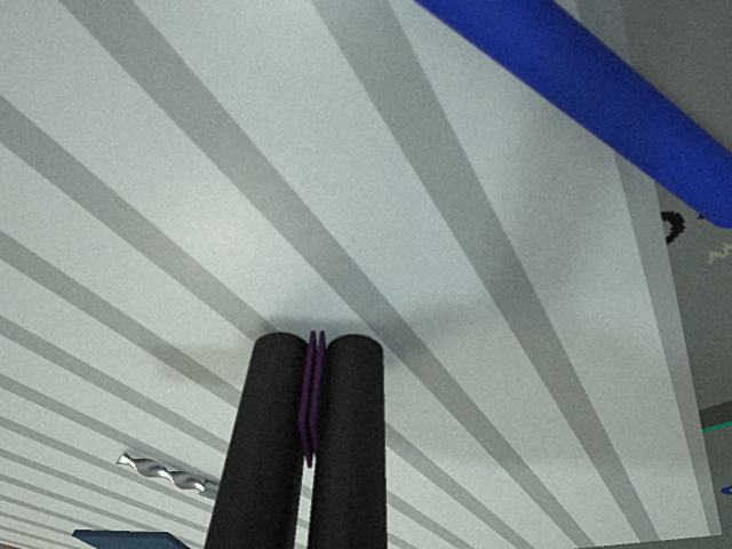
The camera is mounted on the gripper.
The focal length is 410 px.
Prompt: Measure how far the drill bit at (175, 476) is from the gripper's fingertips. I need it in cm. Just the number.
Response: 10.1

Prompt: What lateral correction lines the TCP up with the tile at (128, 539)? I need it in cm. Just the number. Use signs: + is right.
Response: -11.9

Prompt: Left/right offset of the pen at (598, 95) with respect to the end effector? I need it in cm. Just the number. Count right as positive.
Response: 4.0

